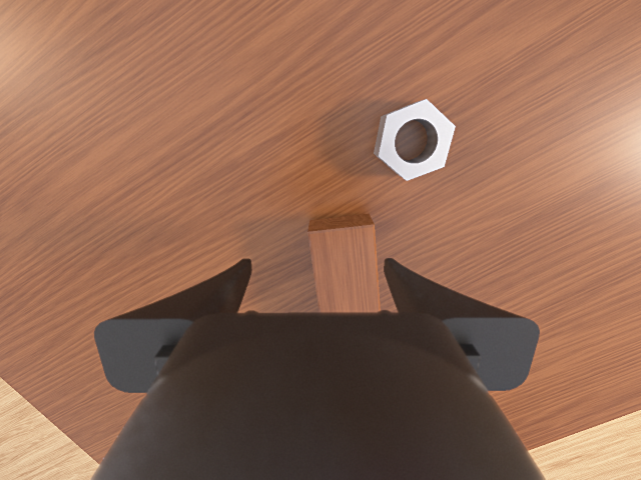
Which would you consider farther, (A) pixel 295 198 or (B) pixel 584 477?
(B) pixel 584 477

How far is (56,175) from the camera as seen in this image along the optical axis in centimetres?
21.0

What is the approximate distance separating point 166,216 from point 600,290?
0.312 m

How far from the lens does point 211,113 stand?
7.71 inches

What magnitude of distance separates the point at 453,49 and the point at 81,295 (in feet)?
0.987

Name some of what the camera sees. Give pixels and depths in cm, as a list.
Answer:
- nut (433, 147): 18.6 cm
- block (345, 264): 19.8 cm

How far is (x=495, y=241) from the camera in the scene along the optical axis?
220 mm

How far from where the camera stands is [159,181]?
210 mm

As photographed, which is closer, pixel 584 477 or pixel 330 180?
pixel 330 180

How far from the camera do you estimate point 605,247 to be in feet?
0.724

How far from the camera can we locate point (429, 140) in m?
0.195

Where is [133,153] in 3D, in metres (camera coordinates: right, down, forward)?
(-0.119, -0.055, 0.205)

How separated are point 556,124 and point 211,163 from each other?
21.5cm

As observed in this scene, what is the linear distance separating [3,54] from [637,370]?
0.490 meters

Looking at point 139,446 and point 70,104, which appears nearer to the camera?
point 139,446

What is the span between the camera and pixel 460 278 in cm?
23.0

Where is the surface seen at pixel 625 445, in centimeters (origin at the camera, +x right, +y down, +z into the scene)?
(122.0, 82.3, 128.2)

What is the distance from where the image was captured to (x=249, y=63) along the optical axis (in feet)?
0.612
